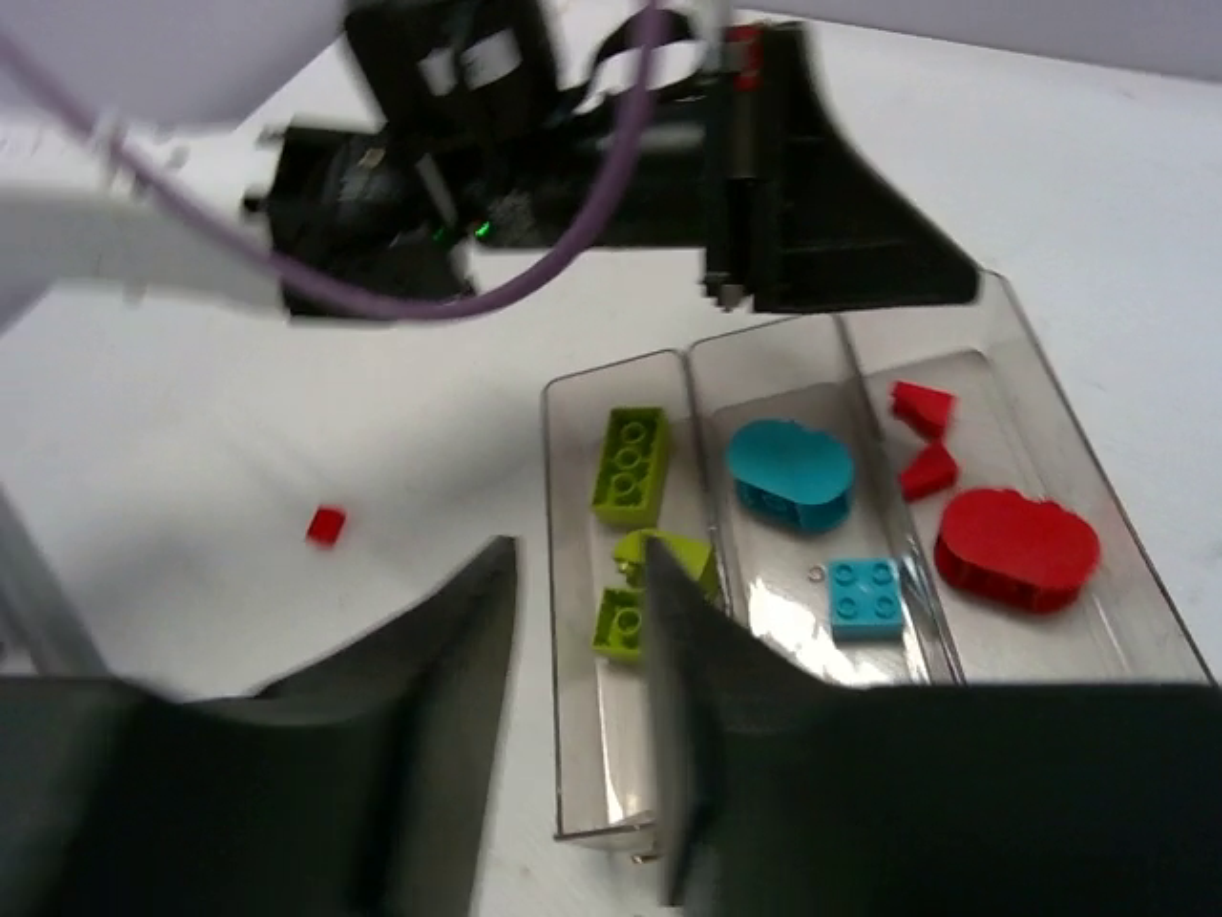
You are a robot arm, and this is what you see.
Query: Which way, left or right in the image, would the yellow-green plastic lego at column 631, row 482 be shoved if the cyan plastic brick at column 863, row 587 were pushed straight into it?
Result: left
Query: If the yellow-green plastic lego at column 631, row 482 tows the small red lego at column 927, row 409 behind it, which way is the pair heading in the image, right or left?
Result: left
Query: Sweeping upward from the bottom border of the picture, would the small red lego at column 927, row 409 be reached after the cyan plastic brick at column 863, row 587?
Result: yes
Query: Laying a cloth over one half of the frame, left or right, which half leaves the small red lego at column 927, row 409 covered?
Result: right
Query: Which half of the picture (right or left) would you mask so that the cyan plastic brick at column 863, row 587 stays visible?
Result: left
